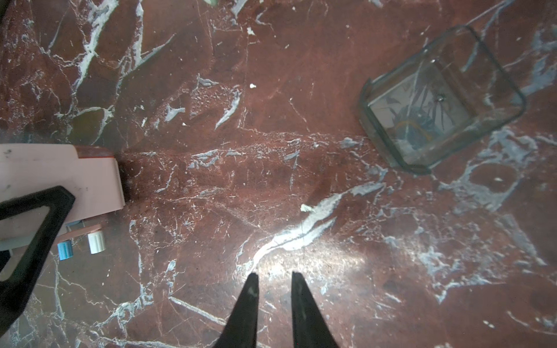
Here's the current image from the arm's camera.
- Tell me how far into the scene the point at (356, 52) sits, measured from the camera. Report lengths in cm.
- It's 13.4 centimeters away.
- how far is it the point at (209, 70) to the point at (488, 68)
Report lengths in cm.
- Looks like 19.2 centimeters.
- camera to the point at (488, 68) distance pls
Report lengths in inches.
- I'd estimate 4.4 inches.
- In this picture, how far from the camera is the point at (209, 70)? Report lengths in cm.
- Its depth is about 17.2 centimeters.
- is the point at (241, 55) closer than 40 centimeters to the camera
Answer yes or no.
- yes
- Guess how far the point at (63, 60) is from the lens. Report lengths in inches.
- Estimated at 9.3 inches.
